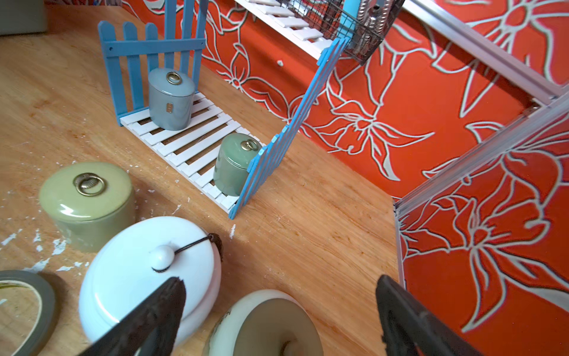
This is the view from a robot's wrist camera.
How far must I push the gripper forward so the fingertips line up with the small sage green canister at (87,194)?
~118 mm
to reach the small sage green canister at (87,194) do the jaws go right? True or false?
false
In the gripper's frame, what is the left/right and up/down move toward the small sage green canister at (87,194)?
left: 207 mm and down: 27 mm
